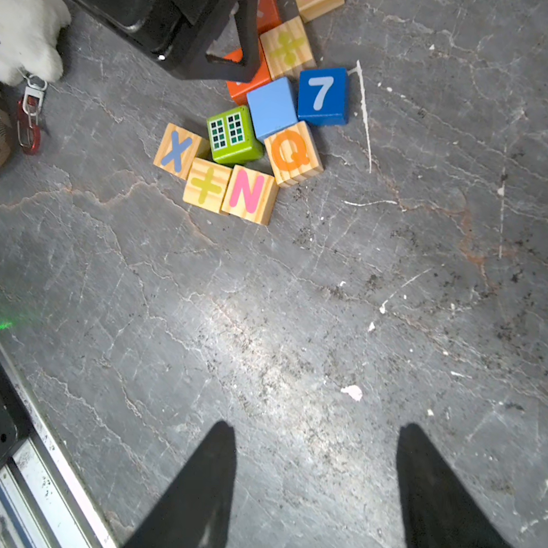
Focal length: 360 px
Euclidean distance to the blue cube at (323, 110) from fingertips: 175 millimetres
fingertips to the green block: 176 millimetres
